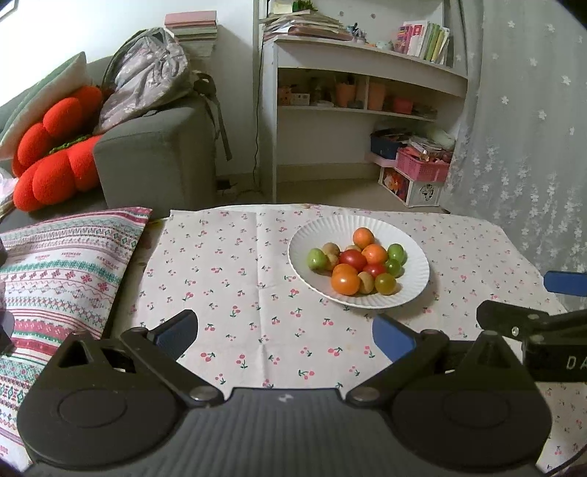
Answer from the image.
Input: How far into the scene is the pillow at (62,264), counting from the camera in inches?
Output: 12.0
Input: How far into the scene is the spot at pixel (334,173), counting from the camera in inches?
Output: 59.9
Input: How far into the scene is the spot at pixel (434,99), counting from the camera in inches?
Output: 46.2
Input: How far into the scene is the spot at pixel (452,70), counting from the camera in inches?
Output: 31.6
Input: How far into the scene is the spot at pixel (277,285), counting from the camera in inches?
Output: 15.5
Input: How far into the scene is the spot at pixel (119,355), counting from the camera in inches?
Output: 3.0
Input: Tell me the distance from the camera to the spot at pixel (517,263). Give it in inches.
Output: 16.8
